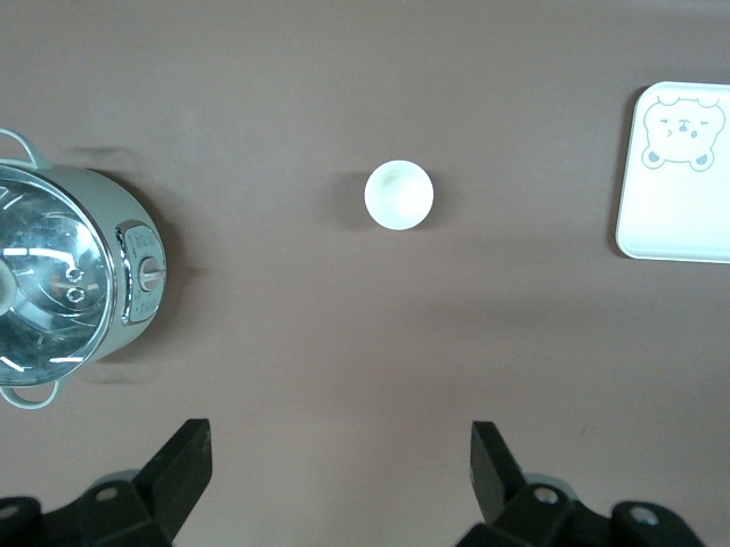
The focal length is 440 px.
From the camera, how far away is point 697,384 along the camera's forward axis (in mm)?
619

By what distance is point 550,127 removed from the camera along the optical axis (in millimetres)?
561

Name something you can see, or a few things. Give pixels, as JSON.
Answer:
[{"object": "glass lid", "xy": [69, 285]}]

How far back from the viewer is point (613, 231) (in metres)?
0.583

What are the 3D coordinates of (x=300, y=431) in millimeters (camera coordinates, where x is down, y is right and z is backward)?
(222, -99, -639)

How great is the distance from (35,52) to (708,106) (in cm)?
84.9

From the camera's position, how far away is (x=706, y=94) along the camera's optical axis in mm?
547

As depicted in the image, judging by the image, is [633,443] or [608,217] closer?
[608,217]

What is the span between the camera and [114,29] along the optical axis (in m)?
0.547

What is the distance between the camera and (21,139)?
0.455 meters

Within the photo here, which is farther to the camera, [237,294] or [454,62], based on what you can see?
[237,294]

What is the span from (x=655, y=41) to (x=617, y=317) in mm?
352

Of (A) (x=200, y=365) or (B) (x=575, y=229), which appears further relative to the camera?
(A) (x=200, y=365)

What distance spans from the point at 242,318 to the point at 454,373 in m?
0.305

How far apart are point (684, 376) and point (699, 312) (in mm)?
93

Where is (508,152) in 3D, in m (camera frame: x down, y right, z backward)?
(-0.163, 0.180, -0.567)

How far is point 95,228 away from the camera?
457mm

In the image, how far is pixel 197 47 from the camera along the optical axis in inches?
21.63
